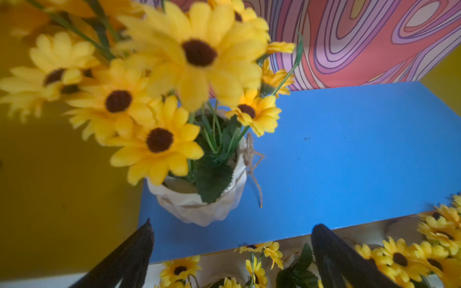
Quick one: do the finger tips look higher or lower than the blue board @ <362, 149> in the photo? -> lower
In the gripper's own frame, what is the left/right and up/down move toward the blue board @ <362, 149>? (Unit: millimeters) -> right: 182 and down: 22
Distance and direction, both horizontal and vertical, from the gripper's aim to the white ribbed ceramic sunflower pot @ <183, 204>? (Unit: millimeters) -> left: 33 and up: 3
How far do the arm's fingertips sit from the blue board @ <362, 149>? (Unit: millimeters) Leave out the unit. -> 226
